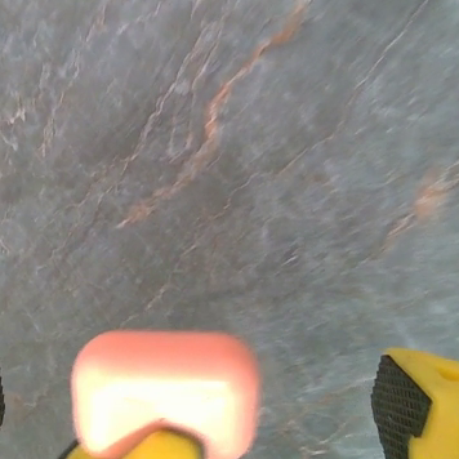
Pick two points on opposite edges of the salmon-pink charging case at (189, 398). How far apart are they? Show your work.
Real size ≈ 5.9 cm
Edge pixels: (72, 395), (257, 400)
Apparent size = √((257 - 72)² + (400 - 395)²) = 185 px
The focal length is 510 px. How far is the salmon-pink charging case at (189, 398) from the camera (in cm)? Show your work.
Distance = focal length × real size / apparent size = 510 × 5.9 / 185 = 16.3 cm
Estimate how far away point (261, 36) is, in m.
0.246
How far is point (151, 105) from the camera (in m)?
0.293
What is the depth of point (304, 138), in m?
0.241
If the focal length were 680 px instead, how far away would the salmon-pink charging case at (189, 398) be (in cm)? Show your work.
Distance = focal length × real size / apparent size = 680 × 5.9 / 185 = 21.7 cm
